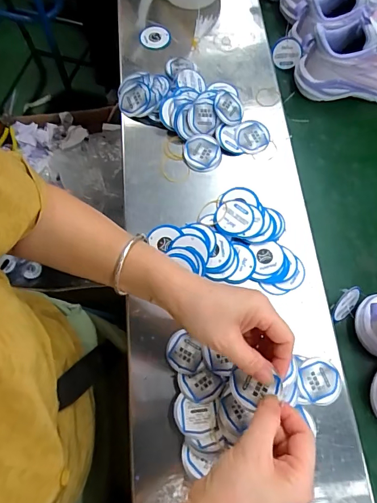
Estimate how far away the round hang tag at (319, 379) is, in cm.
42.9
